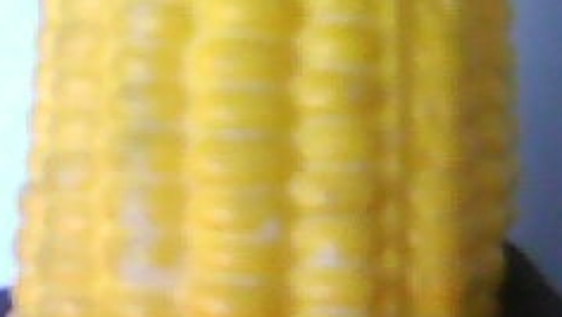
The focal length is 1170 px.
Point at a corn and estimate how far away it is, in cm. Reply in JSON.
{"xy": [265, 213], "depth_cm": 8.9}
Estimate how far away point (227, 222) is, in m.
0.089
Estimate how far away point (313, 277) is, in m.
0.089
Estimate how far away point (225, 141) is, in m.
0.090
